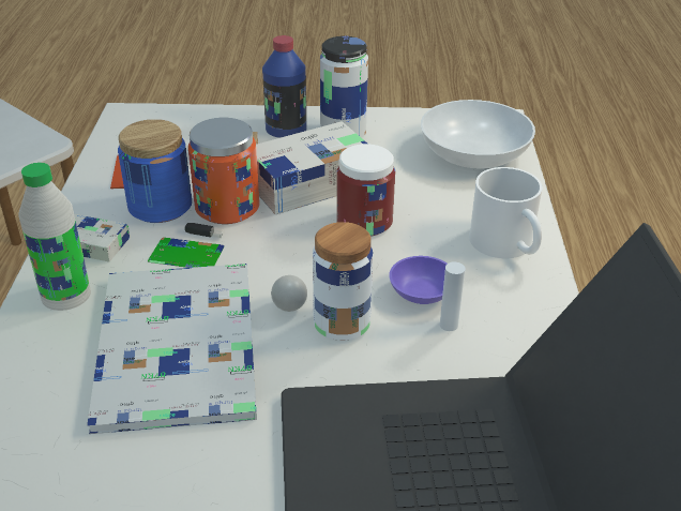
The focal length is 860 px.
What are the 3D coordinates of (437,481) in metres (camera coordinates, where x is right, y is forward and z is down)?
(0.090, 0.797, 0.210)

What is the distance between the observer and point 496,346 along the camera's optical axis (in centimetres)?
96.1

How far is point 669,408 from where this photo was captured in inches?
27.18

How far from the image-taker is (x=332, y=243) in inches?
35.59

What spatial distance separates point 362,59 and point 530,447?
64.9 cm

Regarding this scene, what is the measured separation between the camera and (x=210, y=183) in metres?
1.104

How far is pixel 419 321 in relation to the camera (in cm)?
99.4

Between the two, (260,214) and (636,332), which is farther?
(260,214)

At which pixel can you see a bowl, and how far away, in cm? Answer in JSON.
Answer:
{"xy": [477, 133], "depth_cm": 133.2}

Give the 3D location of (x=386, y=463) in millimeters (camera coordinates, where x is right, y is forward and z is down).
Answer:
(43, 814, 197)

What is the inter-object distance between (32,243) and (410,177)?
542 mm

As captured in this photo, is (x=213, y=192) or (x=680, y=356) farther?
(x=213, y=192)

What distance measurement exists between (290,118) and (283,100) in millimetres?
33

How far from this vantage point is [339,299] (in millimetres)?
923

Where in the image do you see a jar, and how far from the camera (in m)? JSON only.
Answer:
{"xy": [344, 83], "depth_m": 1.252}

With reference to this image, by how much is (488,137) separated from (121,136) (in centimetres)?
55.7

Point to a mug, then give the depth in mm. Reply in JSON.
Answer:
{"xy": [505, 219], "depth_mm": 1055}

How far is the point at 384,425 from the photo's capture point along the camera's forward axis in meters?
0.850

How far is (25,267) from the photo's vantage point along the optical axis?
1070mm
